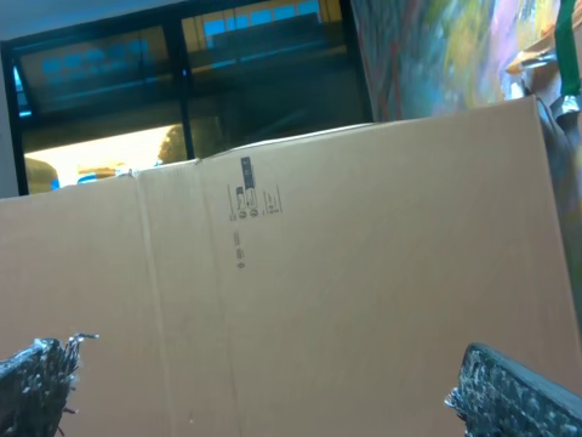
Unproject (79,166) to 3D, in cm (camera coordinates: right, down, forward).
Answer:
(-161.5, -39.3, 290.8)

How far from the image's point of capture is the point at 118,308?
32.62 inches

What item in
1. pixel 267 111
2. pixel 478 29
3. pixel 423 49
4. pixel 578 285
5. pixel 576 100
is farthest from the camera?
pixel 267 111

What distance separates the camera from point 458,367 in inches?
30.15

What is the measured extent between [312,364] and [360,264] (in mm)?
222

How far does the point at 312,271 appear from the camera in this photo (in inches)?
31.26

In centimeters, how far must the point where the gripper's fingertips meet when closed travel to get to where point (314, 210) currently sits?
71.0

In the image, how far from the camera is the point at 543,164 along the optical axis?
75.9cm

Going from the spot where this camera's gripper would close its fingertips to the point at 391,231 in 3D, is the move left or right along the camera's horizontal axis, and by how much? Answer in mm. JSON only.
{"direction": "right", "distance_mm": 200}

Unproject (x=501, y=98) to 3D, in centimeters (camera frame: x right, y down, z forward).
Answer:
(52.9, -30.1, 101.2)

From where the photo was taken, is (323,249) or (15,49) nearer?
(323,249)

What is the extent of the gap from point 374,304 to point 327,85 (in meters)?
2.25

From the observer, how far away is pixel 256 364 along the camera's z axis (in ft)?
2.60

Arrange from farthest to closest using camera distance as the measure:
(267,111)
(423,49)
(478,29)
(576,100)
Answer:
(267,111), (423,49), (478,29), (576,100)

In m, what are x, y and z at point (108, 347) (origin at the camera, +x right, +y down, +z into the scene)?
(-0.392, 0.277, 0.822)

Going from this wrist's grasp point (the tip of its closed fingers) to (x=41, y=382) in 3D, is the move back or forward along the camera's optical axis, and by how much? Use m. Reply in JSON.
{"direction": "back", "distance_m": 0.017}

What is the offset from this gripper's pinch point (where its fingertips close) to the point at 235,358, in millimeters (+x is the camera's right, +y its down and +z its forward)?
(-108, 251, 703)

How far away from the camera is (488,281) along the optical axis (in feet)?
2.51

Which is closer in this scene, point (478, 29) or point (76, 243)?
point (76, 243)

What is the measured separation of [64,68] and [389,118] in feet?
8.09

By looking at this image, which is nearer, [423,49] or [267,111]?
[423,49]

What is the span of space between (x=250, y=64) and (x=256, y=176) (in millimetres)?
2243

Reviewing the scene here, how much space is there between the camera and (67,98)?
2.91 m

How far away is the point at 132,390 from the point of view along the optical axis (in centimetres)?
80.9

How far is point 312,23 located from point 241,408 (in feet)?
8.69

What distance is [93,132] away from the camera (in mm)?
2905

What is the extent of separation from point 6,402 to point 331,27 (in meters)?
3.02
